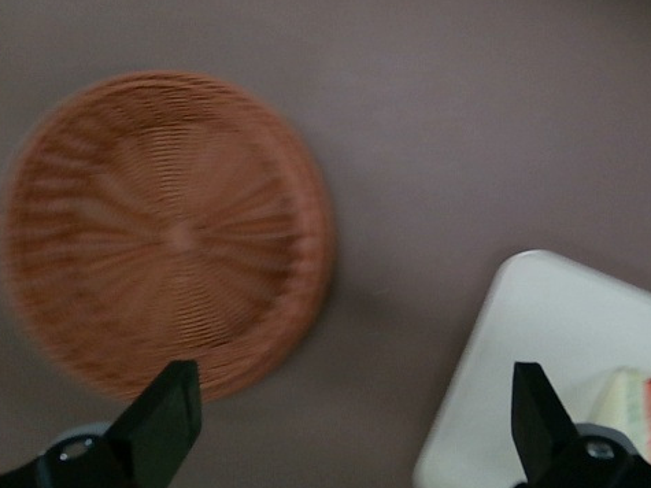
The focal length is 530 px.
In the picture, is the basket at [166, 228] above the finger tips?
yes

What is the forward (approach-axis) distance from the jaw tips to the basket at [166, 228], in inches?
13.4 in

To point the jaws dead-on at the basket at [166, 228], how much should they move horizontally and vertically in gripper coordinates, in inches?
8.2 in left, then 1.3 in down

